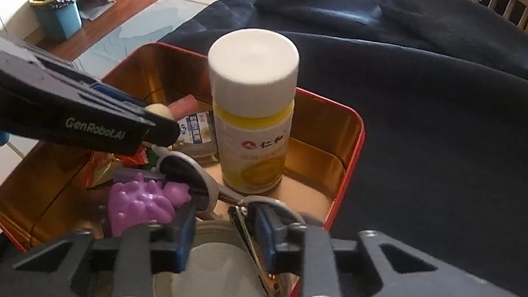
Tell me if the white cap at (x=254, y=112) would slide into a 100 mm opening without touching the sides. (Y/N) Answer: Y
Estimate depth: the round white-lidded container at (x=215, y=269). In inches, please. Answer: About 6.8 in
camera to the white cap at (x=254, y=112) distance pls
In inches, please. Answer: About 6.6 in
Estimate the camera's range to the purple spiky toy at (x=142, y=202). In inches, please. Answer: About 6.9 in
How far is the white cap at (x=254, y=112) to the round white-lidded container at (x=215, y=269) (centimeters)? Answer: About 8.9 cm
